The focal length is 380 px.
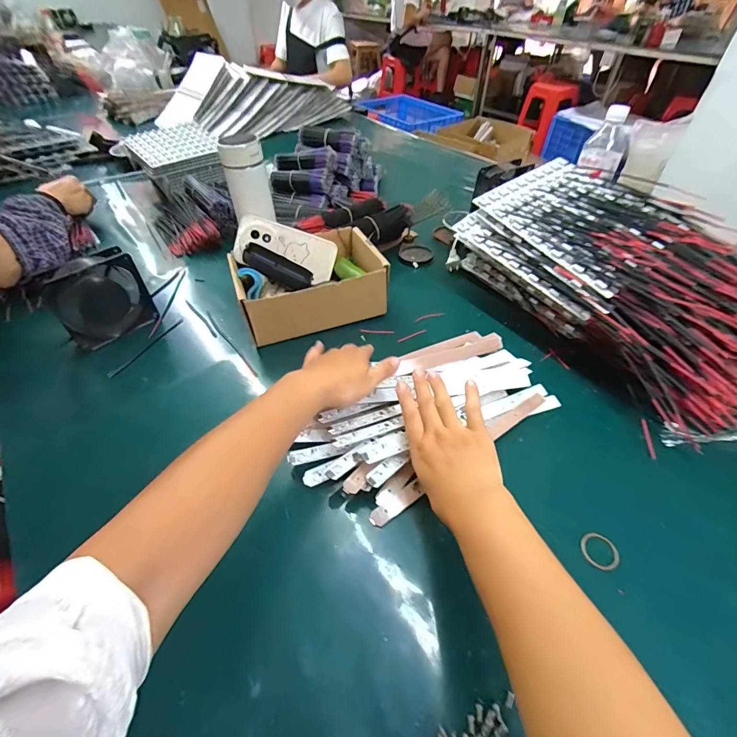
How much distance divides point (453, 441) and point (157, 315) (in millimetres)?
535

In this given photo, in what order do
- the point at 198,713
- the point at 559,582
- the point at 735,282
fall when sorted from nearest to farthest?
1. the point at 559,582
2. the point at 198,713
3. the point at 735,282

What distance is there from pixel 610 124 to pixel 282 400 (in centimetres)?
77.5

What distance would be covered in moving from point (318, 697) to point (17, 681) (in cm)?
22.9

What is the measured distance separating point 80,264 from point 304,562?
0.52 metres

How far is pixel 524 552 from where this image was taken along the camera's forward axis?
25.3cm

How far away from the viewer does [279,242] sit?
2.108 feet

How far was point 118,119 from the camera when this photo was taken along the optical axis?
145.1 cm

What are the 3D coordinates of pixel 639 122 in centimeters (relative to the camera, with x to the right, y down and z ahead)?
(139.8, -127.2, 197.2)

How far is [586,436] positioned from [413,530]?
257 mm

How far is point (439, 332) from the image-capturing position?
0.60 metres

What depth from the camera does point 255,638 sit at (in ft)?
1.08

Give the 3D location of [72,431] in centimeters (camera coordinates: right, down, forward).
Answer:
(-36.0, 7.7, 46.4)

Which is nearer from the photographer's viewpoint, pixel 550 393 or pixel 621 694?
pixel 621 694

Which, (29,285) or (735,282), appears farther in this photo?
(29,285)

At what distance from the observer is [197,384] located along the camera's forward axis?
0.54 m

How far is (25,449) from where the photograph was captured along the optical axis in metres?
0.45

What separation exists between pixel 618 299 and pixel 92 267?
731mm

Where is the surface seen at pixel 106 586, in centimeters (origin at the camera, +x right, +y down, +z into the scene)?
(-14.5, 12.1, 21.1)

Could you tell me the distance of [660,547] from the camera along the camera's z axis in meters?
0.38

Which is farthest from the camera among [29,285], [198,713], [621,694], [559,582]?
[29,285]

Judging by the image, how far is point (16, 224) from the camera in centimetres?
65.3

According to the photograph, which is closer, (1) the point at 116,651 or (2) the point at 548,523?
(1) the point at 116,651
